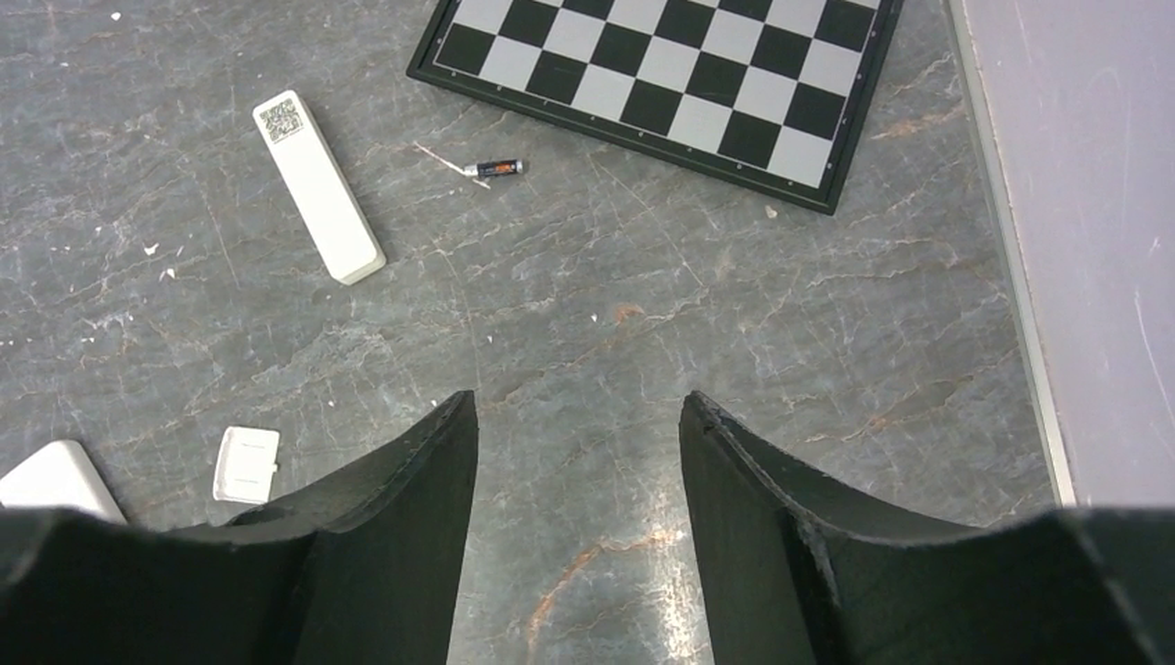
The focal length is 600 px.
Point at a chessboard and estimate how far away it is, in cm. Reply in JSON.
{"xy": [719, 83], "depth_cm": 41.5}
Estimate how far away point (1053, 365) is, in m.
0.387
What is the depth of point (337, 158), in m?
0.443
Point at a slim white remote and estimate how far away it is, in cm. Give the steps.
Position in the image: (324, 200)
Edges: (294, 200), (341, 176)
Span in the image = sqrt((341 - 294)^2 + (200 - 176)^2) = 53 px
True span: about 3.7 cm
Distance = focal length * true span / span in the image = 600 * 3.7 / 53 = 41.9 cm
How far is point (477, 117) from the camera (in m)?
0.443
